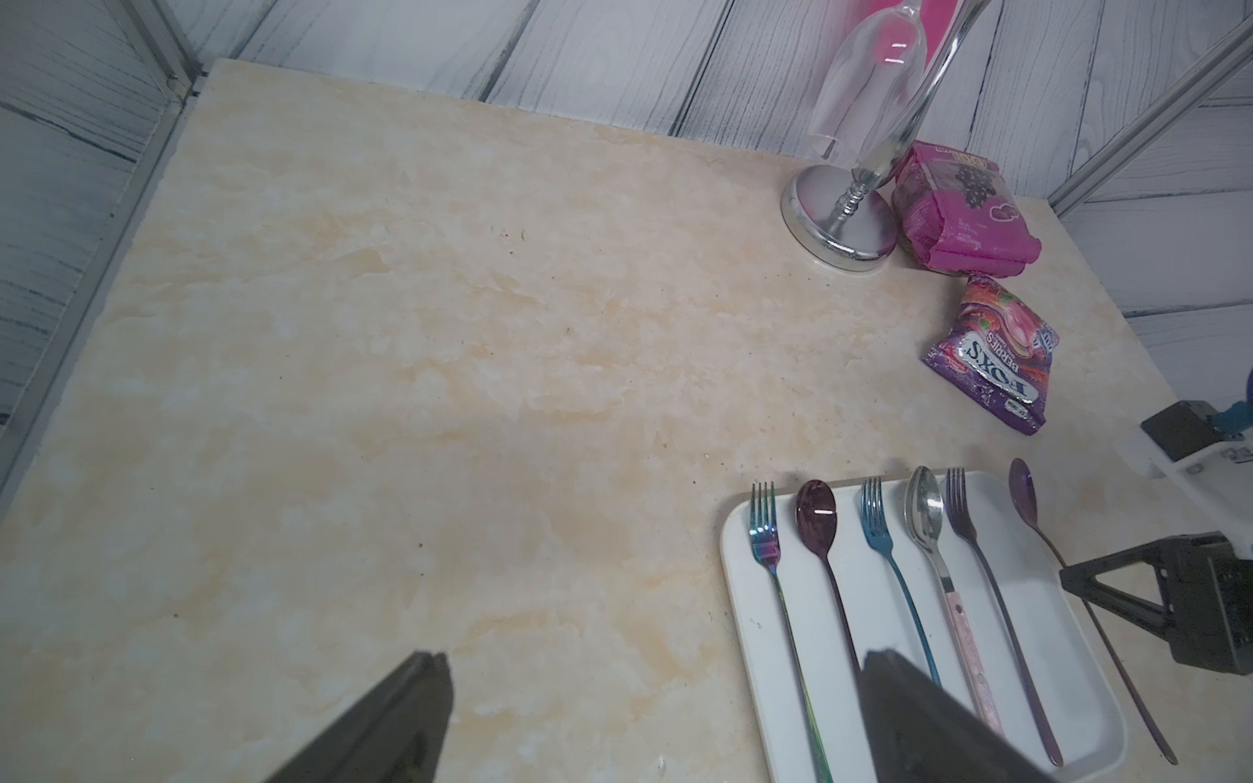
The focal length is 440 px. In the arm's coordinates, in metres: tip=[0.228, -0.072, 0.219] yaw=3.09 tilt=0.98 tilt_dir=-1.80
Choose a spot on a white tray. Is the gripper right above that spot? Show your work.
White tray: pixel (1081, 705)
Going straight down, the gripper lands at: (554, 654)
Error right in the image ≈ 0.399 m
Error up in the image ≈ -0.035 m
Image right, in the arm's axes = (cos(yaw), sin(yaw)) = (cos(3.09), sin(3.09)) = (-0.999, 0.052)
Image up, in the arm's axes = (-sin(yaw), cos(yaw)) = (-0.052, -0.999)
Move = error right × image right + error up × image up = 0.399 × (-0.999, 0.052) + (-0.035) × (-0.052, -0.999) = (-0.397, 0.056) m
Goal = tip + move = (0.228, -0.072) + (-0.397, 0.056) = (-0.169, -0.016) m
Distance to move = √((-0.397)² + 0.056²) = 0.401 m
Lined up (within 0.02 m)? 0.401 ≥ 0.02, so no
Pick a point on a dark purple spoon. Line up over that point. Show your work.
Dark purple spoon: pixel (816, 498)
Going straight down, the gripper lands at: (554, 654)
Error right in the image ≈ 0.188 m
Error up in the image ≈ 0.097 m
Image right, in the arm's axes = (cos(yaw), sin(yaw)) = (cos(3.09), sin(3.09)) = (-0.999, 0.052)
Image up, in the arm's axes = (-sin(yaw), cos(yaw)) = (-0.052, -0.999)
Move = error right × image right + error up × image up = 0.188 × (-0.999, 0.052) + 0.097 × (-0.052, -0.999) = (-0.193, -0.087) m
Goal = tip + move = (0.228, -0.072) + (-0.193, -0.087) = (0.035, -0.159) m
Distance to move = √((-0.193)² + (-0.087)²) = 0.212 m
Lined up before the move (within 0.02 m)? 0.212 ≥ 0.02, so no
